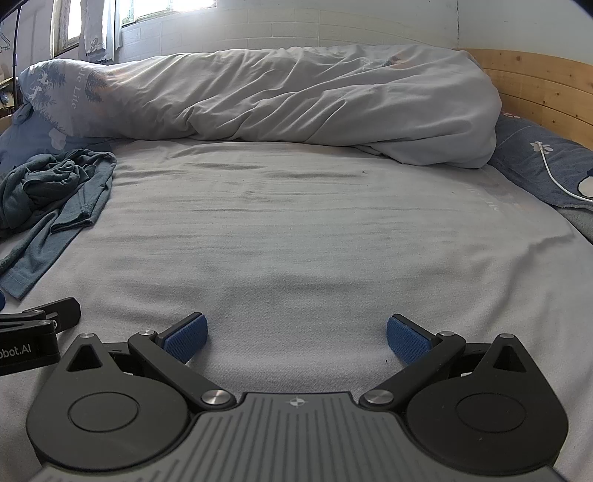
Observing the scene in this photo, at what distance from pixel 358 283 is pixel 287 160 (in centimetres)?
27.0

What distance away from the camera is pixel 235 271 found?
0.611ft

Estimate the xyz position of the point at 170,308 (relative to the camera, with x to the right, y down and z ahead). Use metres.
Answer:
(-0.077, 0.035, 0.156)

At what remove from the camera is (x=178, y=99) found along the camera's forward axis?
1.669ft

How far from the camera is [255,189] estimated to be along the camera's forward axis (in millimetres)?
304

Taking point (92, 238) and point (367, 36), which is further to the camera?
point (367, 36)

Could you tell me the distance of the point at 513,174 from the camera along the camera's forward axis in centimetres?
45.1

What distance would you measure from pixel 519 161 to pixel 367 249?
53.7 cm

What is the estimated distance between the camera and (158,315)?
0.493ft

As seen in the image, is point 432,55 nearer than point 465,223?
No

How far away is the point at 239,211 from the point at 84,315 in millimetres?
167

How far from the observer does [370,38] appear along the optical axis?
0.911 metres

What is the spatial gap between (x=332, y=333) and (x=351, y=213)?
144 millimetres

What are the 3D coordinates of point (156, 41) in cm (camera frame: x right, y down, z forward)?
(-61.4, -92.3, 84.2)

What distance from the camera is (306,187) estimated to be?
1.035ft

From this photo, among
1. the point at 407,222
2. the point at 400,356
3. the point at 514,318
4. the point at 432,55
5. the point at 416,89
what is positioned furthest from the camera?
the point at 432,55

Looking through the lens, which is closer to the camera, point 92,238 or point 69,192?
point 92,238

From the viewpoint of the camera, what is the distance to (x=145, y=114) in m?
0.490

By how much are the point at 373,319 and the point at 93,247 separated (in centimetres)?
23.8

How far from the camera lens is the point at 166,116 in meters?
0.493

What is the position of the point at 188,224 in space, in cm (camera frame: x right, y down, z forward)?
(-9.6, -2.4, 23.6)

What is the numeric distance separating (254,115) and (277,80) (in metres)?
0.195

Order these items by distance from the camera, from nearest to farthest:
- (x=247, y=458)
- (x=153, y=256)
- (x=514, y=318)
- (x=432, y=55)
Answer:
(x=247, y=458), (x=514, y=318), (x=153, y=256), (x=432, y=55)
